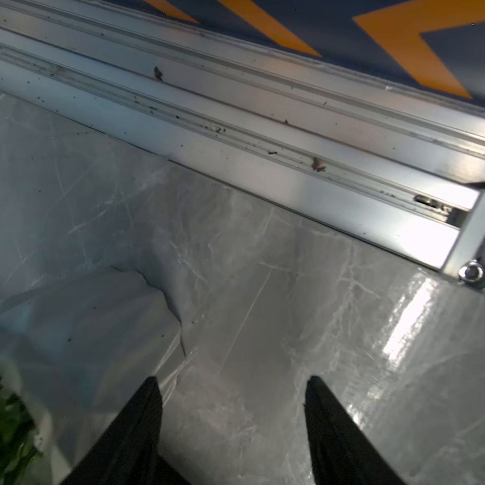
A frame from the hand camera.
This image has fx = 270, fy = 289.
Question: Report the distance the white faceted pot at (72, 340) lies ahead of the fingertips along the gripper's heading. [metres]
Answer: 0.015 metres

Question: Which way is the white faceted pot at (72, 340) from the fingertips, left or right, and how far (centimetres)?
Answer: left 6.3 centimetres

